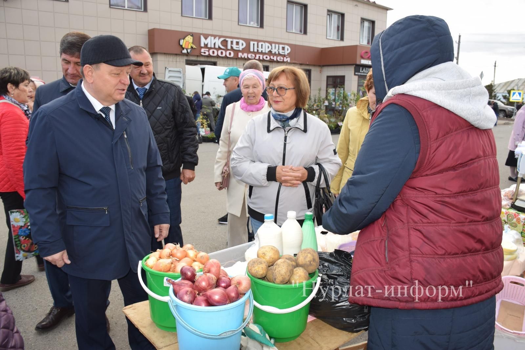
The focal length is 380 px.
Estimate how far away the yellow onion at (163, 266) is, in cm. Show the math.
Edges: (153, 265), (171, 265)
Real size ≈ 8.9 cm
Apparent size = 171 - 153 = 18 px
Depth = focal length × real size / apparent size = 380 × 8.9 / 18 = 187.9 cm
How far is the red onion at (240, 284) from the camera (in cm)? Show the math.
Edges: (241, 274), (241, 294)
Real size ≈ 8.7 cm
Apparent size = 294 - 274 = 20 px
Depth = focal length × real size / apparent size = 380 × 8.7 / 20 = 165.3 cm
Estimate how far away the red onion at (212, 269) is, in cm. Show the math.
Edges: (216, 259), (216, 278)
Real size ≈ 8.5 cm
Apparent size = 278 - 259 = 19 px
Depth = focal length × real size / apparent size = 380 × 8.5 / 19 = 170.0 cm
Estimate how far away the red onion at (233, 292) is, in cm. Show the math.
Edges: (230, 285), (235, 301)
Real size ≈ 6.8 cm
Apparent size = √((235 - 230)² + (301 - 285)²) = 17 px
Depth = focal length × real size / apparent size = 380 × 6.8 / 17 = 152.0 cm
